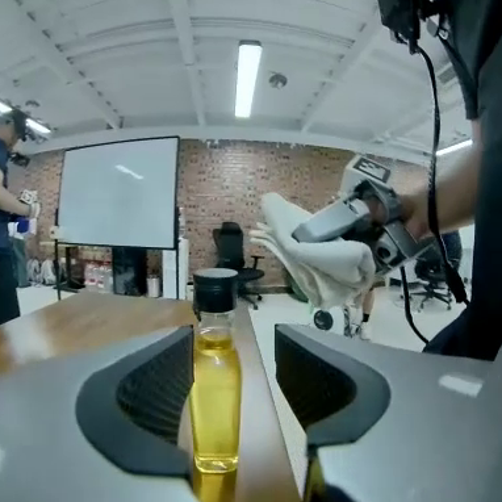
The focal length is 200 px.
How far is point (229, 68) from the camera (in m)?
2.03
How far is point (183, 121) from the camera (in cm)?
310.8
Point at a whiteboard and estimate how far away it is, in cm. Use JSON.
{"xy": [117, 189], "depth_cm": 145.1}
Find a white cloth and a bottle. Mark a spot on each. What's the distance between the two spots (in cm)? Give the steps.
White cloth: pixel (335, 271), depth: about 18.8 cm
Bottle: pixel (216, 390), depth: about 11.9 cm
Gap in the image plane: about 13.7 cm
Depth gap = 18.8 - 11.9 = 6.9 cm
Total distance = sqrt(gap in the image plane^2 + depth gap^2) = sqrt(13.7^2 + 6.9^2) = 15.3 cm
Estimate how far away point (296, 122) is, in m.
3.20
